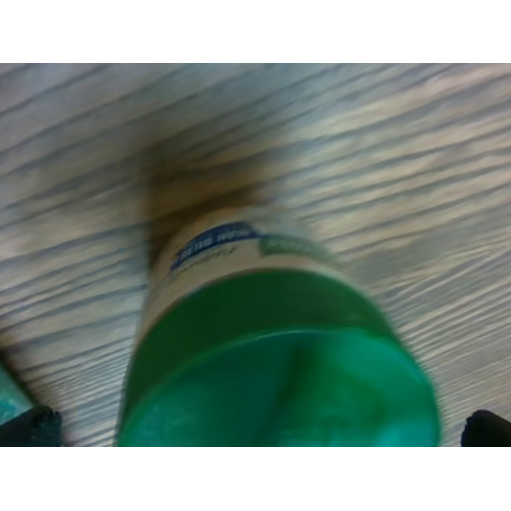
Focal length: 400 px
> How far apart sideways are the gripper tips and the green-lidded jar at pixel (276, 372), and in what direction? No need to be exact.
1 mm right
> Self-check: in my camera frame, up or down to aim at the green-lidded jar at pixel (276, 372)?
up
